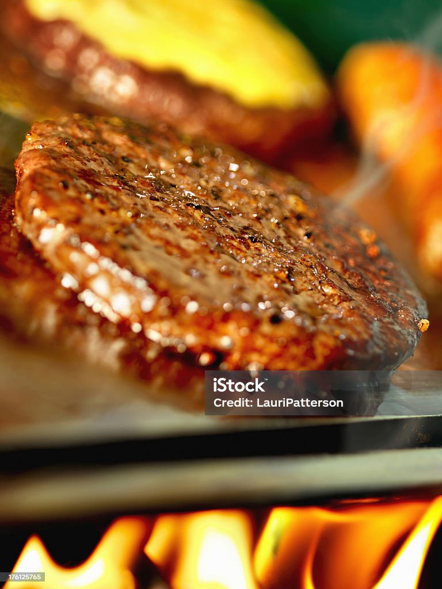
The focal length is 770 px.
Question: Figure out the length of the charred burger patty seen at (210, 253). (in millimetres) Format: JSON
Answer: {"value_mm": 105}

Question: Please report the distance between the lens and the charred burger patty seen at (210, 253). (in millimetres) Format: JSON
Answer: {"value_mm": 187}

